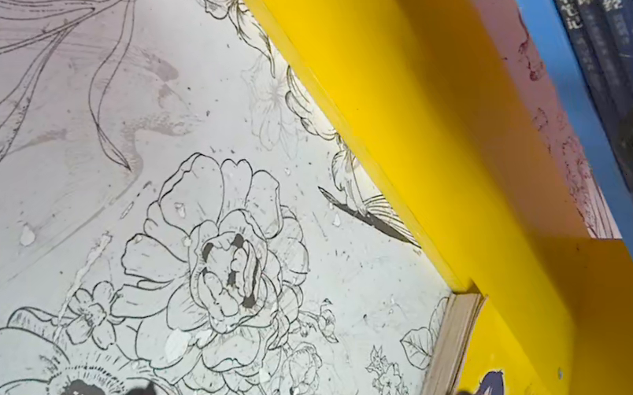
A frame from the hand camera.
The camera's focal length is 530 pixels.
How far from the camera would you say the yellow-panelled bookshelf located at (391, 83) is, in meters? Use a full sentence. Measured from the camera, the yellow-panelled bookshelf located at (391, 83) is 0.353 meters away.
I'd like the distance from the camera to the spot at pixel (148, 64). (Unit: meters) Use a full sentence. The spot at pixel (148, 64) has a depth from the camera of 0.236 meters.
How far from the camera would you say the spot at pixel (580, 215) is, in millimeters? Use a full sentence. From the lens, the spot at pixel (580, 215) is about 603 millimeters away.
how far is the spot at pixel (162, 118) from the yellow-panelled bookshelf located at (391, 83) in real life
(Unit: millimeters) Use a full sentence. In the real scene, the yellow-panelled bookshelf located at (391, 83) and the spot at pixel (162, 118) are separated by 170 millimeters, point to point.
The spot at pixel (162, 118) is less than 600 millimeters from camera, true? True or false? True.
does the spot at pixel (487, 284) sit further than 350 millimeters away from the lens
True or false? True.
